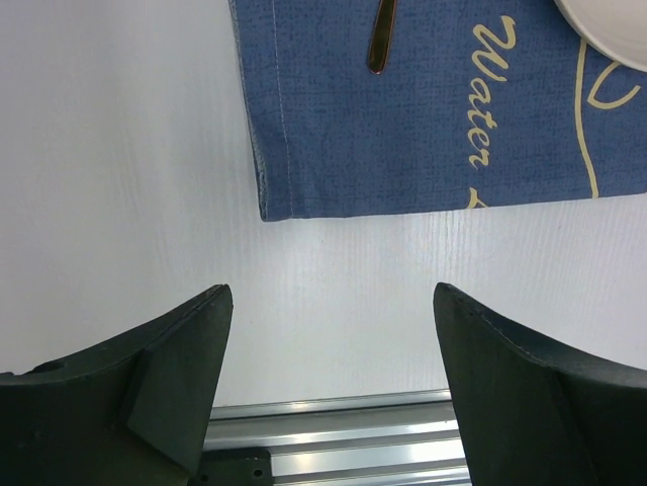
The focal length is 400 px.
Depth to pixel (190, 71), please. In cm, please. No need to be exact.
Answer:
22
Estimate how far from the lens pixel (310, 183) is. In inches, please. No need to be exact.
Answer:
10
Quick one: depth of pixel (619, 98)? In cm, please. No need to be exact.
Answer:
25
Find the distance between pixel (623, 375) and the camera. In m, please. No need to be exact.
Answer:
0.07
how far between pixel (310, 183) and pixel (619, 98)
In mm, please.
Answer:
201
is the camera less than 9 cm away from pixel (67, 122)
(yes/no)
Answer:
no
